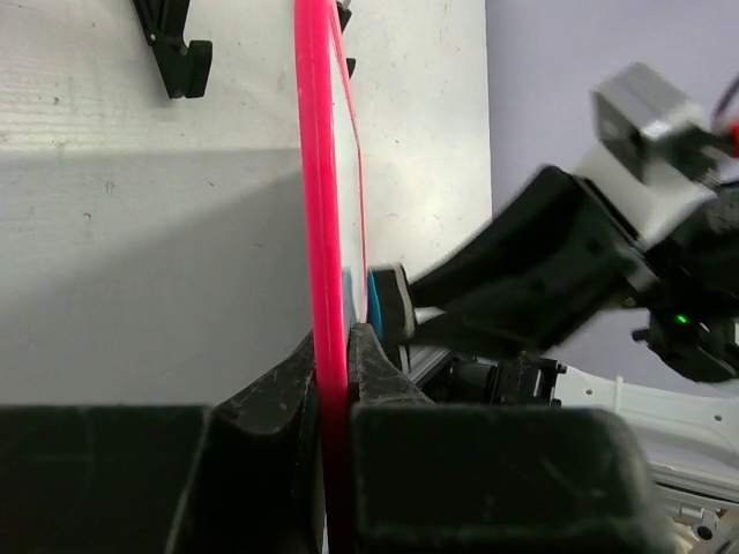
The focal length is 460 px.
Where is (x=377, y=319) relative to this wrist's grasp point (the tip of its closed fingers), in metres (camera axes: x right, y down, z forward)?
(0.014, 0.002, 0.081)

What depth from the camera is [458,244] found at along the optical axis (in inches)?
26.11

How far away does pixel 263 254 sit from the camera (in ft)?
1.101

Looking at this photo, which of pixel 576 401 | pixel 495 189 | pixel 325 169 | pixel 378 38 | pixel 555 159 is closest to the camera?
pixel 325 169

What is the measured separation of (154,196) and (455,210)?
0.467 metres

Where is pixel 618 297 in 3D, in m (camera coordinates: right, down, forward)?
(0.134, 0.008, 0.233)

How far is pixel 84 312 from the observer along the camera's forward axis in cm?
23.1

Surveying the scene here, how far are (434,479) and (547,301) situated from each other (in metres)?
0.222

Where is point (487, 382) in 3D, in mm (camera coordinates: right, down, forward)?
(165, 132, 589)

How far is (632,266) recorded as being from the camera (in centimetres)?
21.4

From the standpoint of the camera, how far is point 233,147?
1.002 feet

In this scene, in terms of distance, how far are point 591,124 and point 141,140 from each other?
688mm

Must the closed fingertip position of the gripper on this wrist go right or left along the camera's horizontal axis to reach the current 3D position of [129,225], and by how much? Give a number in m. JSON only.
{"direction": "left", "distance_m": 0.122}

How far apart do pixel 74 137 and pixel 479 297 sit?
0.223 metres

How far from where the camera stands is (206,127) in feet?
0.939

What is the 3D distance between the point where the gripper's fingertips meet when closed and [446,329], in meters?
0.105

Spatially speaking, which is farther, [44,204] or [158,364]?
[158,364]

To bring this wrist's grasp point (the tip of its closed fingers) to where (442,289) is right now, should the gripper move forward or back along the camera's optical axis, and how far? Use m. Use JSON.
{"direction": "forward", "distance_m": 0.114}

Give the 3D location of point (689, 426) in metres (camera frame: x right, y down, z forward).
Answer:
(0.340, 0.150, 0.462)

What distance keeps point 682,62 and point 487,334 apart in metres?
0.639

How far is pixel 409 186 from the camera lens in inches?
20.60

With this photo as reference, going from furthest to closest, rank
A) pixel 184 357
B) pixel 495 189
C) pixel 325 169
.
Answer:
pixel 495 189
pixel 184 357
pixel 325 169

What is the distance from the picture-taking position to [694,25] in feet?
2.029

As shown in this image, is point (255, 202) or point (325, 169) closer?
point (325, 169)

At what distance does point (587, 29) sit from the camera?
2.235ft

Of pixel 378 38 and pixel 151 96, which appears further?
pixel 378 38

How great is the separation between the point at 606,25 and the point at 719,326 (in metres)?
0.573
